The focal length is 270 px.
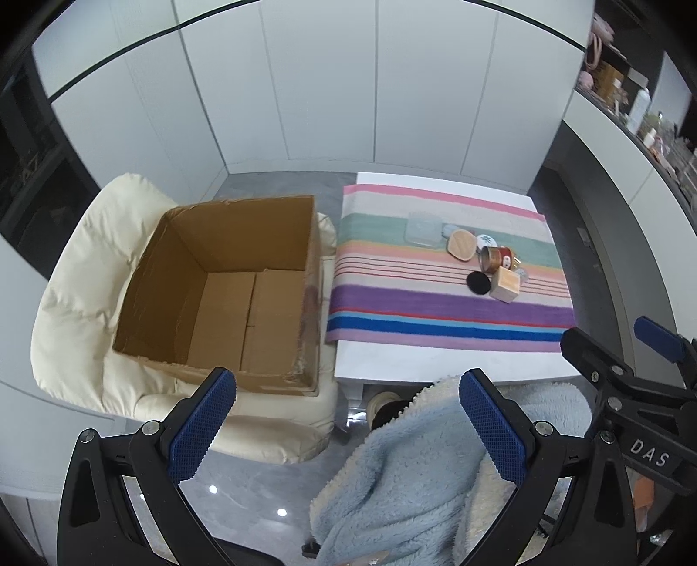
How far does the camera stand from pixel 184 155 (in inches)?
39.76

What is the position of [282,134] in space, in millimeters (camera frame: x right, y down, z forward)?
(-336, -823, 1188)

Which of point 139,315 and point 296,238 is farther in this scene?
point 296,238

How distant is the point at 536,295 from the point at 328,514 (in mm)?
590

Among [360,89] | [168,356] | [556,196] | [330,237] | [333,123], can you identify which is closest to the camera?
[168,356]

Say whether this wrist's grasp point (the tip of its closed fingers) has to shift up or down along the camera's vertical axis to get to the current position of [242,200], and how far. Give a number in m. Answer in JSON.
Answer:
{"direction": "up", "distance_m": 0.187}

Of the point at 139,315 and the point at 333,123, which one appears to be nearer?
the point at 139,315

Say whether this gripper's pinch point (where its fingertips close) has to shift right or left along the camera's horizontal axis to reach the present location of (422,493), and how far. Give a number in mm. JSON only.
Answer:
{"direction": "right", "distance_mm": 91}

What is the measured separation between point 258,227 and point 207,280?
23.1 centimetres

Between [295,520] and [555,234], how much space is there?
1.825m

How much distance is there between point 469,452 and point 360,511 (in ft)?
0.548

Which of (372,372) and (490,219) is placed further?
(490,219)

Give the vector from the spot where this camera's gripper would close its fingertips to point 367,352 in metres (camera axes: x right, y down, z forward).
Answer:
(0.034, 0.068, 0.330)

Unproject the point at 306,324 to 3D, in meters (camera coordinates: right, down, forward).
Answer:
(-0.051, 0.037, 0.326)

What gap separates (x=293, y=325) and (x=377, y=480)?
1.071ft

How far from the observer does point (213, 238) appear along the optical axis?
0.475 meters

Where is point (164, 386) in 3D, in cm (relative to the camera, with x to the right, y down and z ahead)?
(-38.0, 19.4, 44.1)

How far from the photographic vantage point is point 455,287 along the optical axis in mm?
516

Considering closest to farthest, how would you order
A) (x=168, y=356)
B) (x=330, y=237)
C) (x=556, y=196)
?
1. (x=168, y=356)
2. (x=330, y=237)
3. (x=556, y=196)

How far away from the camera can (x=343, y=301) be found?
507 millimetres

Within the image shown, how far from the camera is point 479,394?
8.8 cm

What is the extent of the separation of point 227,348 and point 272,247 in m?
0.225

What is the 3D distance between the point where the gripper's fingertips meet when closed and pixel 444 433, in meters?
0.258

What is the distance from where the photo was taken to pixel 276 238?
479 mm

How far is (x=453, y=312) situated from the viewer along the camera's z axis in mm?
490

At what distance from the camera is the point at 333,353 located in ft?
1.680

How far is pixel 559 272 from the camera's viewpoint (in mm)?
527
